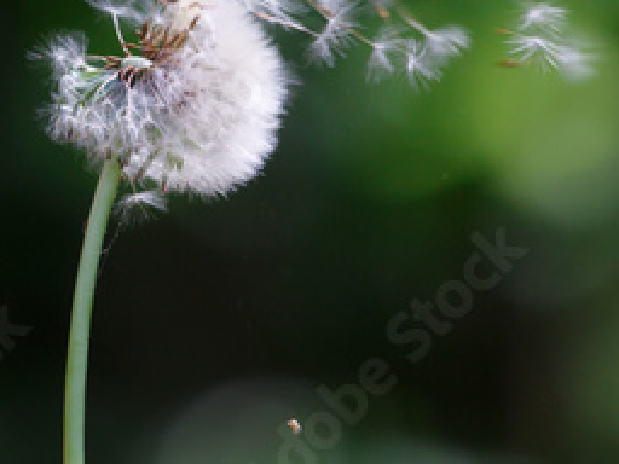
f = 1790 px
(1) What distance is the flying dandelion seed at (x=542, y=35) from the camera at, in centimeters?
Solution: Around 28 centimeters.
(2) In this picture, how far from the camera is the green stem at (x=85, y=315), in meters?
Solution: That's 0.23 meters.
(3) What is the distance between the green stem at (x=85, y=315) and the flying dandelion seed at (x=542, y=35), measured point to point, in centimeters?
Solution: About 9 centimeters, straight-line.
